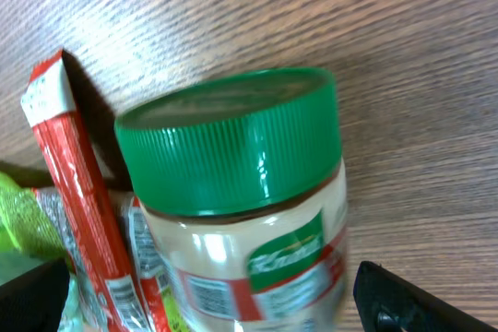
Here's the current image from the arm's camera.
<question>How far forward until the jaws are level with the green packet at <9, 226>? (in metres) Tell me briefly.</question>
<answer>0.091 meters in the pointing direction.</answer>
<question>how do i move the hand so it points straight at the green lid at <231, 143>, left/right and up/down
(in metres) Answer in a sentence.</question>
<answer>Translate 0.005 meters right and 0.047 meters up.</answer>
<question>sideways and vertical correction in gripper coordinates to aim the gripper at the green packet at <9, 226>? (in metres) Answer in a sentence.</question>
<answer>It's 0.135 meters left and 0.049 meters down in the gripper's frame.</answer>
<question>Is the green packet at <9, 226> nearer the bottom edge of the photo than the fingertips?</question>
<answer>No.</answer>
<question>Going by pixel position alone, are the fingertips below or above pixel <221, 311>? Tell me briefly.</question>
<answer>The fingertips appear above pixel <221, 311> in the frame.</answer>
